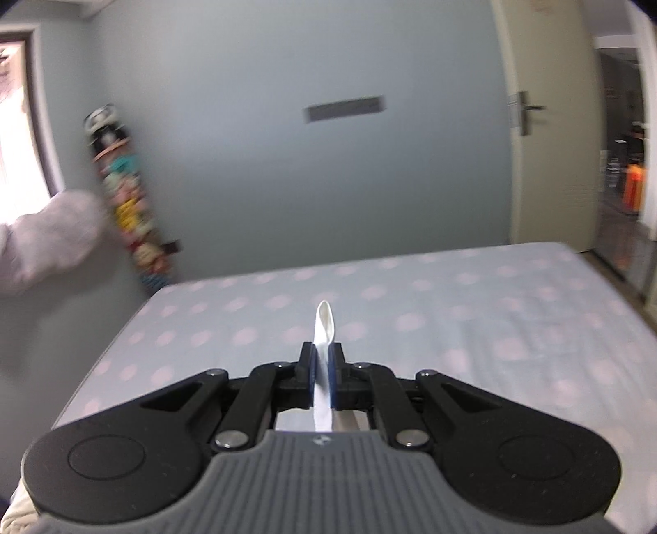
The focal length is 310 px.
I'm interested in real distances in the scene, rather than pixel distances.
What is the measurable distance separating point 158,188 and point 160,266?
0.516 metres

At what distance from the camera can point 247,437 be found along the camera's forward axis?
0.189ft

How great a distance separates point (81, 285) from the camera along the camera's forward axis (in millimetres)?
1353

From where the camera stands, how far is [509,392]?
1.653ft

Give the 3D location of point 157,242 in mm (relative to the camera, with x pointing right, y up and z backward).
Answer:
(-1133, 237, -1836)

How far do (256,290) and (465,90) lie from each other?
138.8cm

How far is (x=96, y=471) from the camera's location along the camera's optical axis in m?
0.037

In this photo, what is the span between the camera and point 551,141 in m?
1.229

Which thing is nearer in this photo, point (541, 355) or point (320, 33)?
point (541, 355)

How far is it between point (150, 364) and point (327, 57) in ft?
4.990

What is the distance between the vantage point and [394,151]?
1455mm

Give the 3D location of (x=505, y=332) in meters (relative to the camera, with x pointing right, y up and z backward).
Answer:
(0.430, -0.133, -0.641)

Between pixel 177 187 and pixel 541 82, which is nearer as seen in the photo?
pixel 541 82

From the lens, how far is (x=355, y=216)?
164.2 centimetres

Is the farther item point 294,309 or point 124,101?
point 124,101

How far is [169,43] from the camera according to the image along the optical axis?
119.3 centimetres

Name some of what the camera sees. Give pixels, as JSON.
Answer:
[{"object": "white cloth", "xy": [323, 370]}]

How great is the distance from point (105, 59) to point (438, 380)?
2.317 metres
